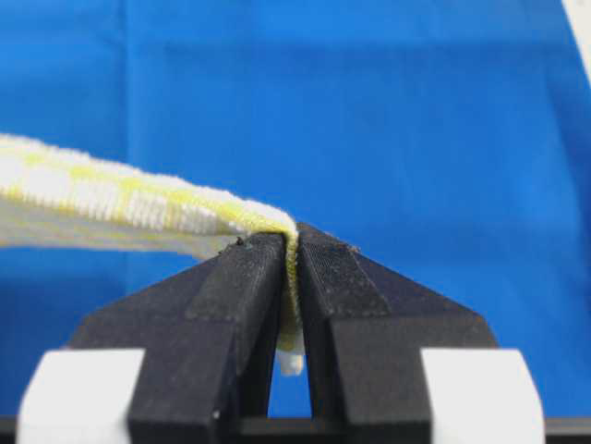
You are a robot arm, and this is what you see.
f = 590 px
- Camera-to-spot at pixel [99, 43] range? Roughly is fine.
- About 0.35 metres
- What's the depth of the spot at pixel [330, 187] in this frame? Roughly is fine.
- About 0.34 metres
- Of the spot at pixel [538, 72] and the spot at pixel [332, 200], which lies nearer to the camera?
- The spot at pixel [332, 200]
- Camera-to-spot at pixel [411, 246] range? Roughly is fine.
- About 0.33 metres
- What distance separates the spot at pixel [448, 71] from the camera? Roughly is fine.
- About 0.38 metres
